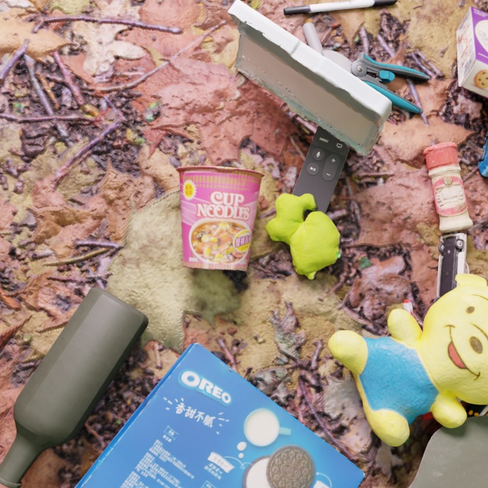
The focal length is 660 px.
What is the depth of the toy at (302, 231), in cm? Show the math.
Edges: (278, 196), (329, 265)
Physical size parallel to the image plane ≈ 10.0 cm
Apparent size = √((329 − 278)² + (265 − 196)²) = 86 px
Depth = focal length × physical size / apparent size = 660 × 10.0 / 86 = 76.7 cm
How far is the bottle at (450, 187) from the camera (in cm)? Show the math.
Edges: (439, 143), (457, 232)
Physical size parallel to the image plane ≈ 11.2 cm
Apparent size = √((457 − 439)² + (232 − 143)²) = 91 px
Depth = focal length × physical size / apparent size = 660 × 11.2 / 91 = 81.2 cm
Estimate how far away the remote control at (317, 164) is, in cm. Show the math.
Edges: (344, 142), (318, 210)
Physical size parallel to the image plane ≈ 8.7 cm
Apparent size = √((344 − 318)² + (210 − 142)²) = 73 px
Depth = focal length × physical size / apparent size = 660 × 8.7 / 73 = 78.7 cm
